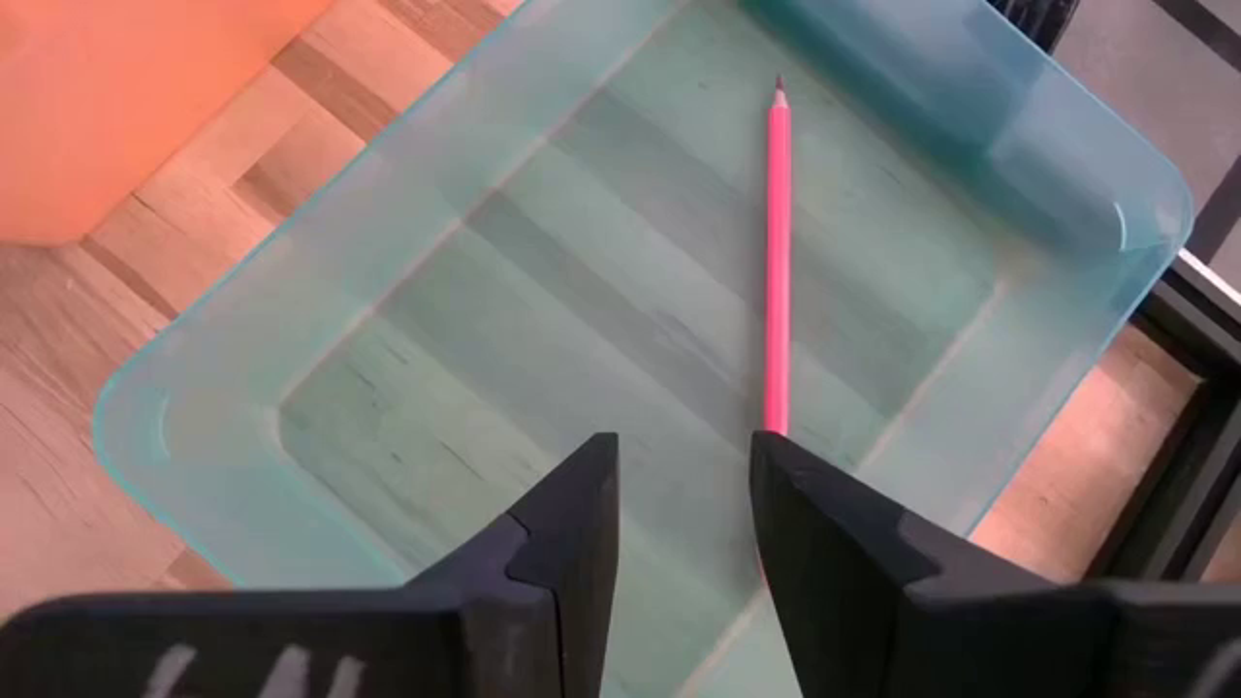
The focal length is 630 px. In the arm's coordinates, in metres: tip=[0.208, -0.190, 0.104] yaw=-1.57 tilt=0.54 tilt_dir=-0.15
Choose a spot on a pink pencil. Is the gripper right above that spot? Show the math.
Pink pencil: at (778, 253)
Going straight down, the gripper lands at: (635, 457)
Gap right in the picture: about 0.053 m
Gap up in the picture: about 0.076 m
Picture right, in the arm's axes = (cos(yaw), sin(yaw)) = (cos(-1.57), sin(-1.57)) = (0.001, -1.000)
Picture up, in the arm's axes = (-sin(yaw), cos(yaw)) = (1.000, 0.001)
Move = gap right * picture right + gap up * picture up = 0.053 * (0.001, -1.000) + 0.076 * (1.000, 0.001) = (0.076, -0.053) m
Goal = tip + move = (0.208, -0.190) + (0.076, -0.053) = (0.284, -0.243) m
Length of the move = sqrt(0.076^2 + (-0.053)^2) = 0.093 m
Lined up (within 0.02 m)? 0.093 >= 0.02, so no
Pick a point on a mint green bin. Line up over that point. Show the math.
Mint green bin: at (1086, 144)
Going straight down, the gripper lands at: (635, 457)
Gap right in the picture: about 0.142 m
Gap up in the picture: about 0.099 m
Picture right, in the arm's axes = (cos(yaw), sin(yaw)) = (cos(-1.57), sin(-1.57)) = (0.001, -1.000)
Picture up, in the arm's axes = (-sin(yaw), cos(yaw)) = (1.000, 0.001)
Move = gap right * picture right + gap up * picture up = 0.142 * (0.001, -1.000) + 0.099 * (1.000, 0.001) = (0.099, -0.142) m
Goal = tip + move = (0.208, -0.190) + (0.099, -0.142) = (0.307, -0.332) m
Length of the move = sqrt(0.099^2 + (-0.142)^2) = 0.173 m
Lined up to begin with (within 0.02 m)? 0.173 >= 0.02, so no
